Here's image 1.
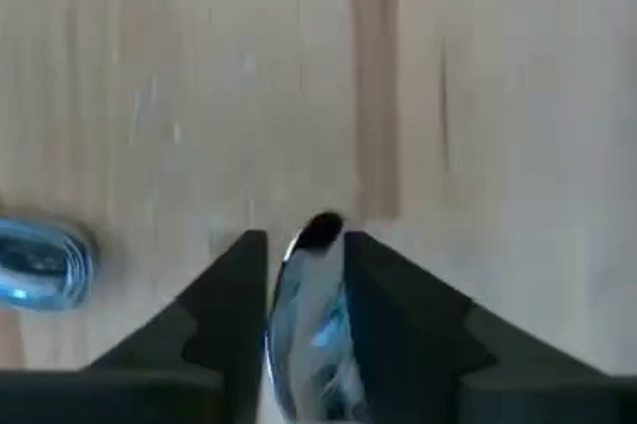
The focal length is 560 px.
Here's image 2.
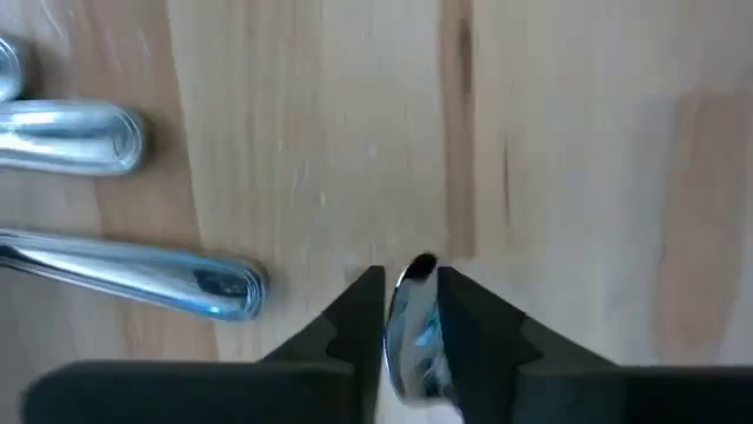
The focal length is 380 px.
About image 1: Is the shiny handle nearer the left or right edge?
left
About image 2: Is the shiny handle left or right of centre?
left
